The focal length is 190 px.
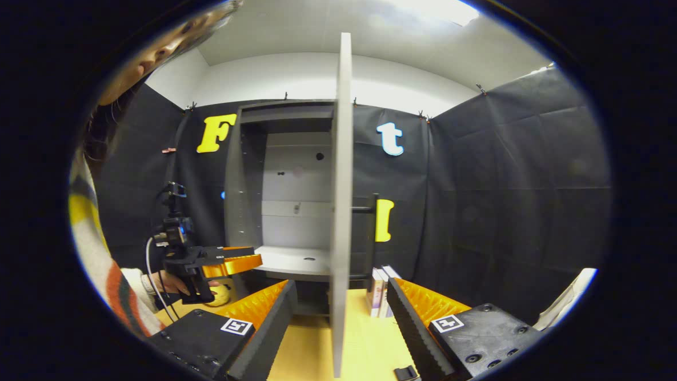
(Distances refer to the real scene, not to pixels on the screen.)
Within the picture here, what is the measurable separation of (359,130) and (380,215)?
1.992 feet

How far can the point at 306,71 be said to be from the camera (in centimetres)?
116.5

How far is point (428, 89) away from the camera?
134.2 cm

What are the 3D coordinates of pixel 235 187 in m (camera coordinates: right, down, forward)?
(-0.341, -0.017, 0.538)

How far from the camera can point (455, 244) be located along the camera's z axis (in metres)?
0.798

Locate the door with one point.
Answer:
(342, 161)

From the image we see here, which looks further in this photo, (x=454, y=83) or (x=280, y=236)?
(x=454, y=83)

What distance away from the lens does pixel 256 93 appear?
3.537ft

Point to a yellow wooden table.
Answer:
(367,343)

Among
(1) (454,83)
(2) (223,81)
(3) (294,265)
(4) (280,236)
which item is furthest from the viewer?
(1) (454,83)

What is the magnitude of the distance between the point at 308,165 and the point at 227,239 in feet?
1.579

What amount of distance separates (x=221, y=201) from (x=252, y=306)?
972 mm

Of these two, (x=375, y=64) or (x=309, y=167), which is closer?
(x=309, y=167)

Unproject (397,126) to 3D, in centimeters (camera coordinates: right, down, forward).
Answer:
(40.2, -50.3, 114.4)

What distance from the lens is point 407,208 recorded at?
3.489ft

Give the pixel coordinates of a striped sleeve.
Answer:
(107,275)

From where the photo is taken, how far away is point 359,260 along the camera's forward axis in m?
0.992

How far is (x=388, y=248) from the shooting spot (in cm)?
102.2

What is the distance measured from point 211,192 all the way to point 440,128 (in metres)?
1.510

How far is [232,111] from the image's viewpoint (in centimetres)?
91.7
